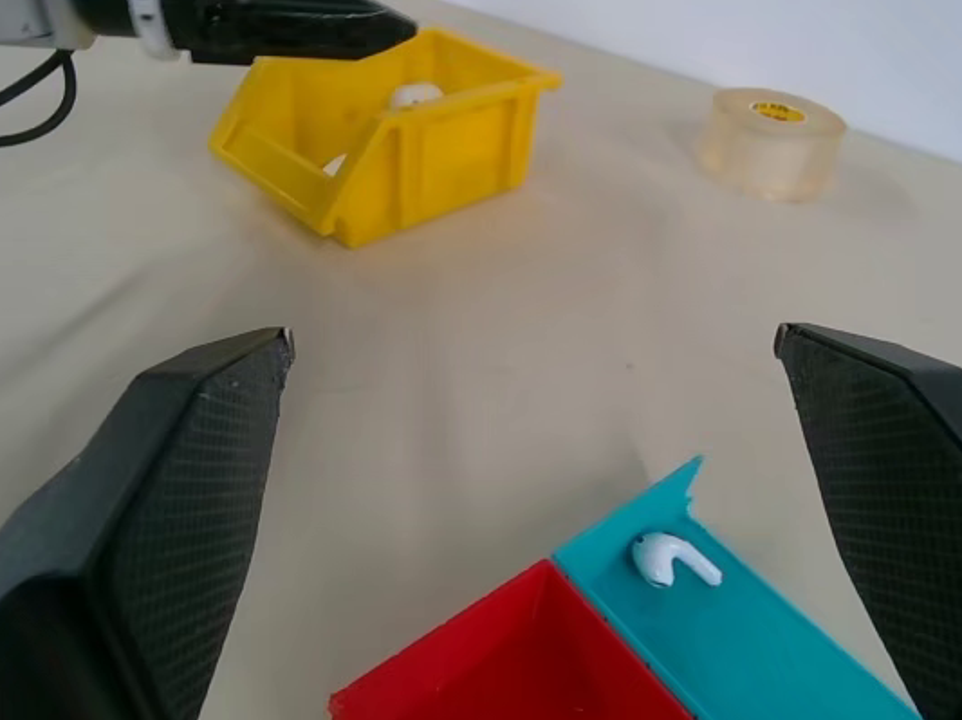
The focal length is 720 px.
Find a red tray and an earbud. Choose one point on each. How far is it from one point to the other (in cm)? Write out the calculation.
Red tray: pixel (529, 668), depth ≈ 20.5 cm
Earbud: pixel (657, 551), depth ≈ 23.0 cm
Difference across the image ≈ 5.0 cm
Depth difference = 23.0 − 20.5 = 2.5 cm
Straight-line distance = √(difference across the image² + depth difference²) = √(5.0² + 2.5²) = 5.6 cm
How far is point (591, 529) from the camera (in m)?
0.212
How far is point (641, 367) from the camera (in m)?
0.347
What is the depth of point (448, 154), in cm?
40.8
